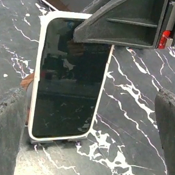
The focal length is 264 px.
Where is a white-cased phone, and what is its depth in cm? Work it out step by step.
Position in the image: (69, 75)
Edge pixels: (34, 74), (103, 84)
Span in the image = sqrt((103 - 34)**2 + (84 - 74)**2) = 70 px
Real span ~ 7.6 cm
Distance from the camera = focal length * real span / span in the image = 264 * 7.6 / 70 = 28.7 cm
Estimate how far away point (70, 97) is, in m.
0.284
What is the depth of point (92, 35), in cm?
25.0
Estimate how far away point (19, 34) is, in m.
0.399
